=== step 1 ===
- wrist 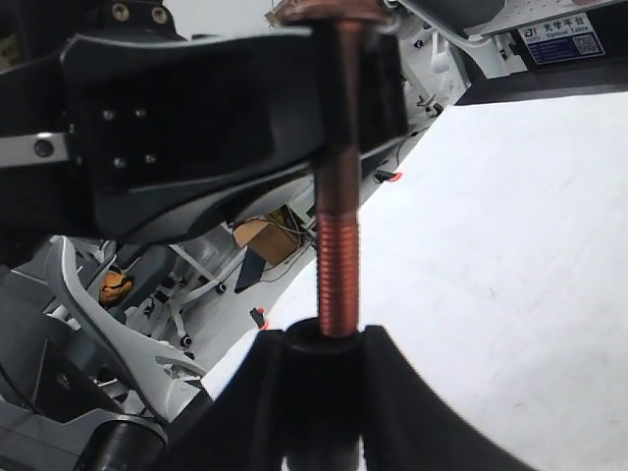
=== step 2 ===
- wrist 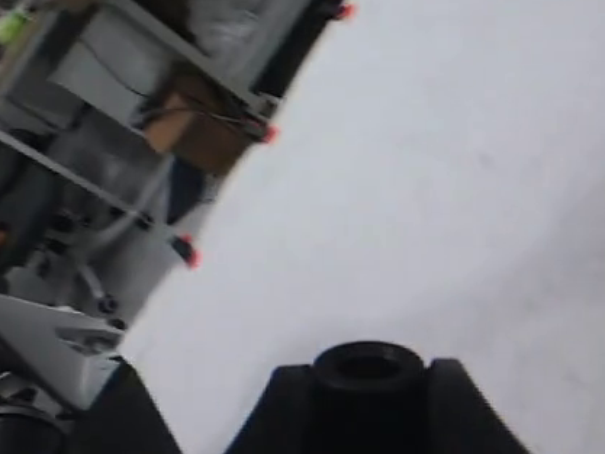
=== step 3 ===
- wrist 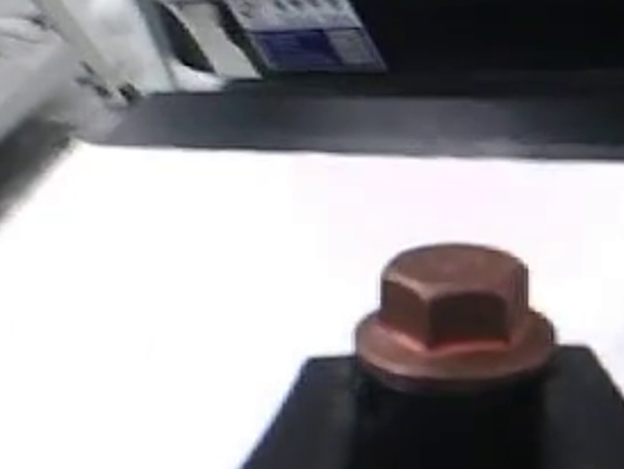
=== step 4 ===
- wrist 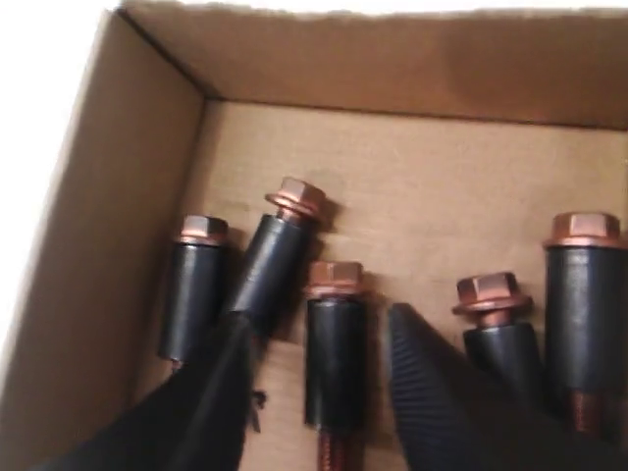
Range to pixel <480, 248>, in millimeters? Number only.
149

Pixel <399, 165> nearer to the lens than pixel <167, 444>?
Nope.

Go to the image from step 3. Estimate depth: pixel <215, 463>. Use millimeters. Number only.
530

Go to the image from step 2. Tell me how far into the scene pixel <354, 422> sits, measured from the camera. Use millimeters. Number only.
98

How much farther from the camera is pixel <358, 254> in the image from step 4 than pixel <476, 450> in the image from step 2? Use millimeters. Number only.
71

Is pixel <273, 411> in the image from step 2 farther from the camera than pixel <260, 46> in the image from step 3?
Nope.

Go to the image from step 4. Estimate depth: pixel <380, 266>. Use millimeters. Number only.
155

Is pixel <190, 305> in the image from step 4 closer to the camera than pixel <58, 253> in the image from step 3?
Yep.

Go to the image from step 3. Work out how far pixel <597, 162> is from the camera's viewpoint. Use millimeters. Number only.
563

